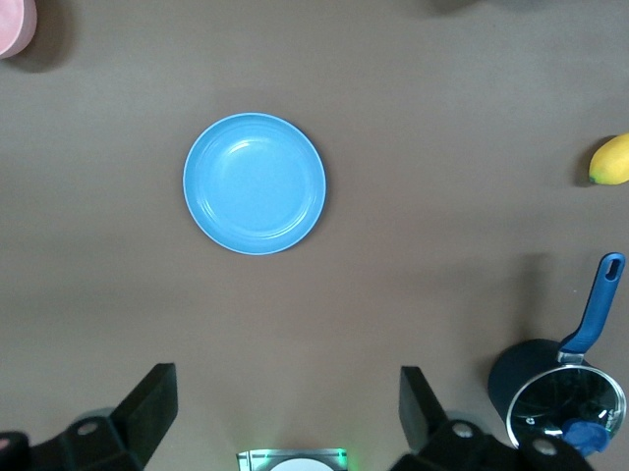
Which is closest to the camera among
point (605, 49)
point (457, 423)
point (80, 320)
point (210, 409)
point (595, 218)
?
point (457, 423)

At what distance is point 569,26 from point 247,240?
526 mm

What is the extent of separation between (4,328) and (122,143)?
37.6cm

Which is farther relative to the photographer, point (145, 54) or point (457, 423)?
point (145, 54)

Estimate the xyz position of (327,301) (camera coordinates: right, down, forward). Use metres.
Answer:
(0.017, 0.103, 0.603)

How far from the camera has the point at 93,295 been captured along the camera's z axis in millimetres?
603

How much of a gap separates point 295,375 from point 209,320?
170 mm

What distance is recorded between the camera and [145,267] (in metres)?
0.589

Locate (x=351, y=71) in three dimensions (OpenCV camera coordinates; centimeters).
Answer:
(4.7, -22.5, 51.4)

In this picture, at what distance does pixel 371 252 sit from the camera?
58.2 centimetres

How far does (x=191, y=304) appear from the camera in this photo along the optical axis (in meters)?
0.606

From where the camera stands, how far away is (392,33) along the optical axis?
19.75 inches

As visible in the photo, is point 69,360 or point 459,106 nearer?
point 459,106

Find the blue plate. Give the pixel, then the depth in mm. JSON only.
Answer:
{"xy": [254, 184], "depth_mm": 548}

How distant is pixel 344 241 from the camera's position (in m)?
0.578

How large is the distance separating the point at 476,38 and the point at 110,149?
529mm

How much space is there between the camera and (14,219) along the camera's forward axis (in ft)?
1.871

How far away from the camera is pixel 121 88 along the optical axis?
0.521 meters
